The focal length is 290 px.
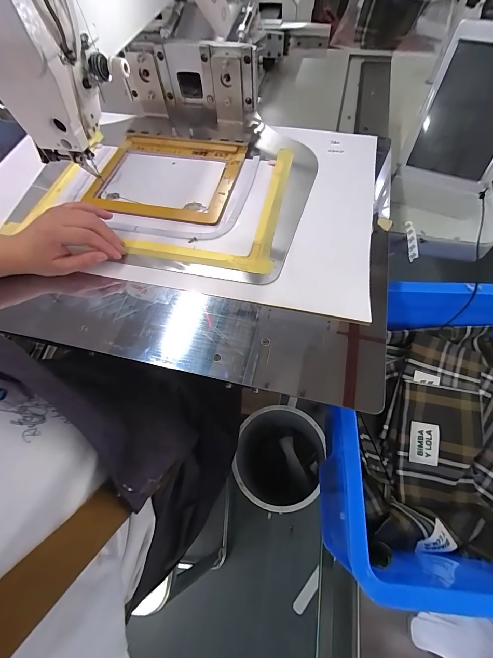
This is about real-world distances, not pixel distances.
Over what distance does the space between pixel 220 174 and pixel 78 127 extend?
7.64 inches

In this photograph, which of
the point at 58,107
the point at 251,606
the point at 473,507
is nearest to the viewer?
the point at 58,107

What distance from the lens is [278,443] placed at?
1.00 meters

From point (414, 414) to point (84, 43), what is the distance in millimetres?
637

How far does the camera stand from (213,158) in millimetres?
468

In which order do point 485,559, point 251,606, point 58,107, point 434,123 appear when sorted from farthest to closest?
point 251,606, point 434,123, point 485,559, point 58,107

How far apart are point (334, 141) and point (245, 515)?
1.06 metres

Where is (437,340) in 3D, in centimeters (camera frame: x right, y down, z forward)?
(30.8, 1.9, 47.1)

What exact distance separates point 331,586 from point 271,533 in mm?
211

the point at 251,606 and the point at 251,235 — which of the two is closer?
the point at 251,235

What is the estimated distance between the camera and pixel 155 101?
1.638ft

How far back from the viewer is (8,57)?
0.925 feet

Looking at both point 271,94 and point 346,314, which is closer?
point 346,314

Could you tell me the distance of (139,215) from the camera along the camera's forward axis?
16.30 inches

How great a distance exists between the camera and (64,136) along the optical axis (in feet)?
1.15

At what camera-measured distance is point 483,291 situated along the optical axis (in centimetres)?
41.5

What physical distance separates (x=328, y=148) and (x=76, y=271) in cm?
42.1

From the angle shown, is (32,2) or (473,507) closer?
(32,2)

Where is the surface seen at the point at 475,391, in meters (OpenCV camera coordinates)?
(0.360, 0.098, 0.460)

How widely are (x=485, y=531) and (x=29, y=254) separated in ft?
2.35

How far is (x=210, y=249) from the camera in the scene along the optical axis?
381 mm

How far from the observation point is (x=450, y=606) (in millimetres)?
263

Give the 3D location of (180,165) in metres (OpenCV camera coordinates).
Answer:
(-0.106, -0.262, 0.470)
